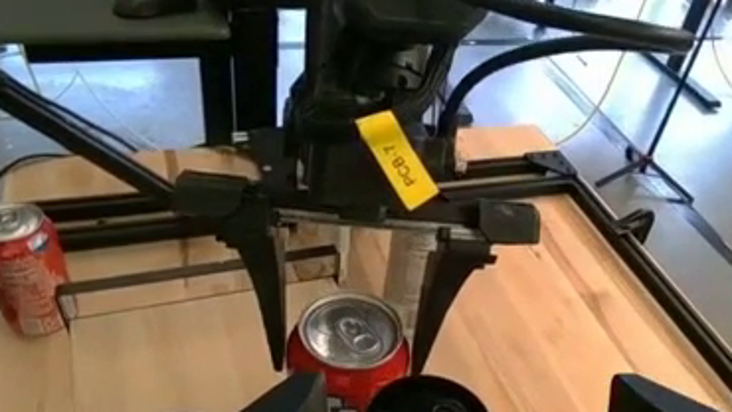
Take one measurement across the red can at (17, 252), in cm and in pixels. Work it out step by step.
Actual size ≈ 12.4 cm
Edge pixels: (4, 205), (41, 333)
Size in the image = √((41 − 4)² + (333 − 205)²) = 133 px
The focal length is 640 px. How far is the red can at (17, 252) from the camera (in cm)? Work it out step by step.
Distance from the camera = focal length × actual size / size in the image = 640 × 12.4 / 133 = 59.7 cm
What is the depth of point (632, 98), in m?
3.220
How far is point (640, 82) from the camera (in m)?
3.369
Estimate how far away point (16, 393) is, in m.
0.574
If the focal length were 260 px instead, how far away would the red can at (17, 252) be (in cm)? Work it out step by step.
Distance from the camera = focal length × actual size / size in the image = 260 × 12.4 / 133 = 24.2 cm
